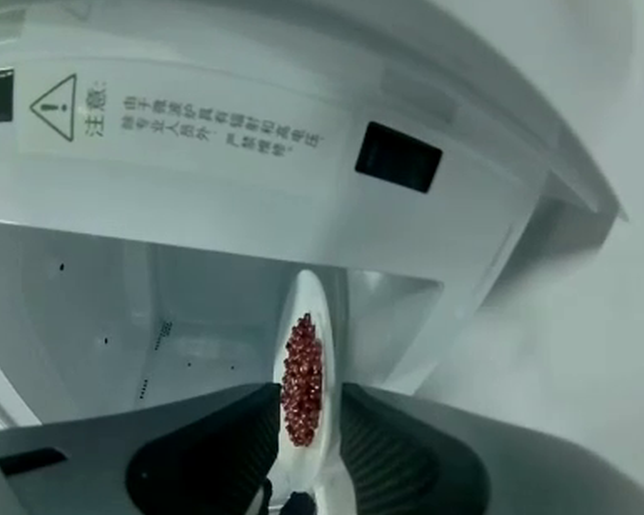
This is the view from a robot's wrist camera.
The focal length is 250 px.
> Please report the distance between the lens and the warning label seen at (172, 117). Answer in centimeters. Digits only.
4.1
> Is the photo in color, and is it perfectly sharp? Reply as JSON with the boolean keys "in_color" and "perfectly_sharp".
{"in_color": true, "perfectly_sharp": false}
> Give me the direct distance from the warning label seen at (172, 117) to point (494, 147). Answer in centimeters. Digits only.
7.6
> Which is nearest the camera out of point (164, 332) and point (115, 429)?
point (115, 429)
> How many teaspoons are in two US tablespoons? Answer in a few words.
Six teaspoons
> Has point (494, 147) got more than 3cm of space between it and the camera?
yes
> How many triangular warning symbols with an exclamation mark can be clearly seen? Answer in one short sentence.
There is one triangular warning symbol.
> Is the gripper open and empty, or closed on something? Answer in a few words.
Closed on something
